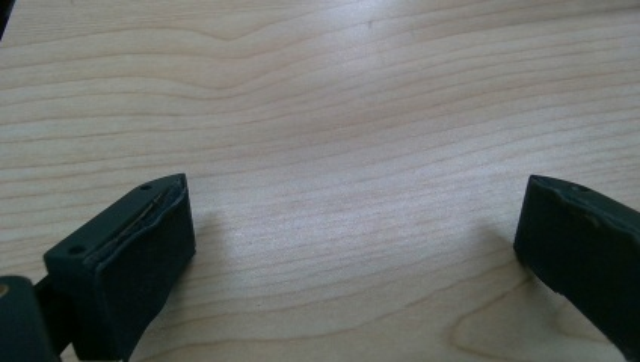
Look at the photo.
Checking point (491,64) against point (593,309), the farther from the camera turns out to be point (491,64).
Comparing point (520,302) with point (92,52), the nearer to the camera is point (520,302).
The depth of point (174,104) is 4.6 inches.
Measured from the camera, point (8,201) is 4.0 inches away.
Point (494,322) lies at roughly 3.4 inches from the camera.
